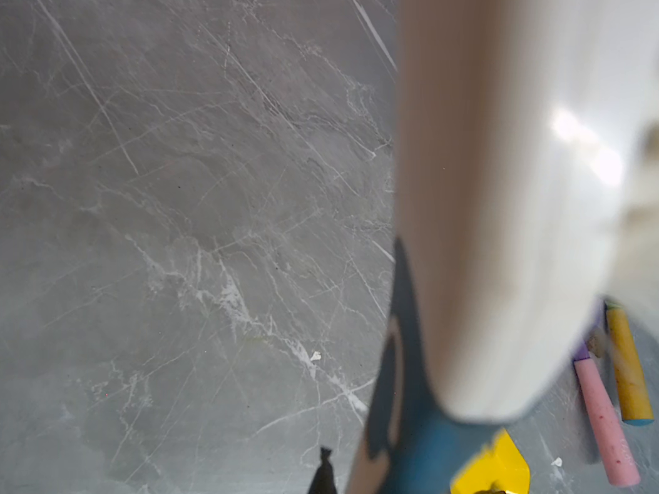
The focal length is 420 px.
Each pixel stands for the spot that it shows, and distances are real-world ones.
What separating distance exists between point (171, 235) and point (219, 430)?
0.116 m

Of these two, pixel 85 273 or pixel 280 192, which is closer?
pixel 85 273

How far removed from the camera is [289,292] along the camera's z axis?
293 millimetres

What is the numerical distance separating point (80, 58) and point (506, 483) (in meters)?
0.411

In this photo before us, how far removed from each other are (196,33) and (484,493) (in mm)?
378

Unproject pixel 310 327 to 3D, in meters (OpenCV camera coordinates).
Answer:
(-0.012, 0.052, 0.294)

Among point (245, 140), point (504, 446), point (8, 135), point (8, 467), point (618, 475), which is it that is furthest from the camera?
point (618, 475)

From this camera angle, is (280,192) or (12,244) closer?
(12,244)

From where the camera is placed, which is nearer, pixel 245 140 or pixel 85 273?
pixel 85 273

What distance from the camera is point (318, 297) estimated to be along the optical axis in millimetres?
300

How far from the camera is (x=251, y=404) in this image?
0.895ft

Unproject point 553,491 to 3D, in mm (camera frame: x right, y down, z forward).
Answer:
(198, 202, 353)

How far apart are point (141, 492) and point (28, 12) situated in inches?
10.51

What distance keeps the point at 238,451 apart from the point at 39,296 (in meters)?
0.139

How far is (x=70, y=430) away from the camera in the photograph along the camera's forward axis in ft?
0.782

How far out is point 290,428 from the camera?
0.279 meters

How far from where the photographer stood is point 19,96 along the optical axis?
0.254 meters

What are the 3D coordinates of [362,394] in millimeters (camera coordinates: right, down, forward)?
(25, 99, 301)

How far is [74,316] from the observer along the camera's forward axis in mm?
247

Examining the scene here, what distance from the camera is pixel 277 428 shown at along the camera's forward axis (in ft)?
0.907

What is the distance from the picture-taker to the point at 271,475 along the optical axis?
0.888 ft

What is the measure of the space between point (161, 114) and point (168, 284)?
102mm

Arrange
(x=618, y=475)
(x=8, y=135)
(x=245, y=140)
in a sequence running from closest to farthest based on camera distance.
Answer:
1. (x=8, y=135)
2. (x=245, y=140)
3. (x=618, y=475)
